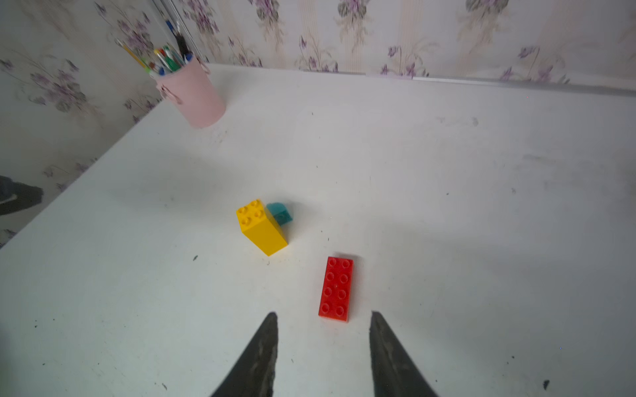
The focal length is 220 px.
**Quick one: depth of the red brick near <336, 288>?
(1) 51.5cm (2) 26.3cm**
2

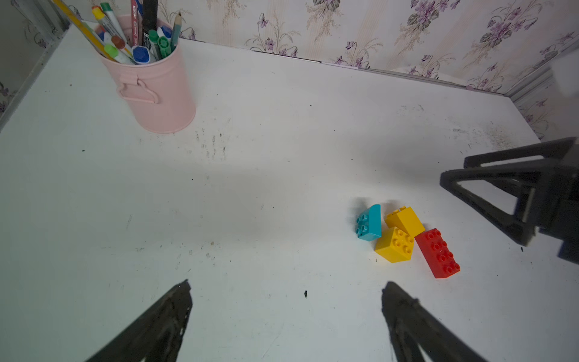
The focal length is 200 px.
**Quick one: depth of the pink pen cup near <153, 90>?
(1) 12.4cm (2) 26.2cm**
2

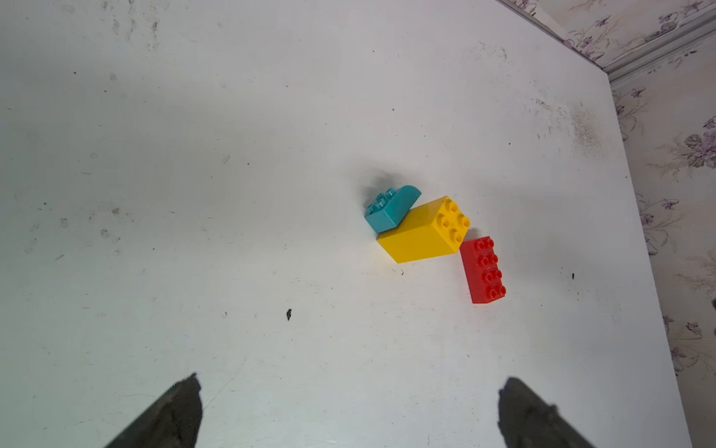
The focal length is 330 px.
**Quick one: depth of the spot at <38, 112>?
(1) 84.5cm (2) 20.8cm (3) 170.2cm (4) 41.9cm**
2

